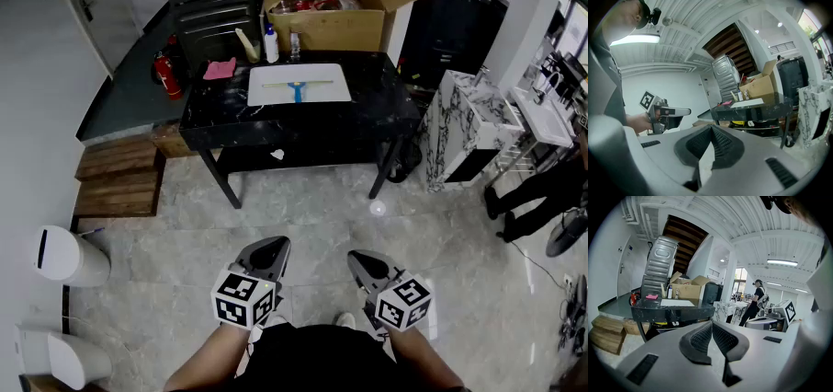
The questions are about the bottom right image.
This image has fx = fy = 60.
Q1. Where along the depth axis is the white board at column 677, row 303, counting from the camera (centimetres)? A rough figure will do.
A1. Its depth is about 74 centimetres.

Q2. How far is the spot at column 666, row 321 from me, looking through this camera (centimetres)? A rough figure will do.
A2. It's roughly 46 centimetres from the lens.

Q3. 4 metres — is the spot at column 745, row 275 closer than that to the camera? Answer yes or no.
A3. no

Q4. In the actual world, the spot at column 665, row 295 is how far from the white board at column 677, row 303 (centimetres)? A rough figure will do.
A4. Approximately 25 centimetres.

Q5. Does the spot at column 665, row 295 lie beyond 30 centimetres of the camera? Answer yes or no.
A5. yes

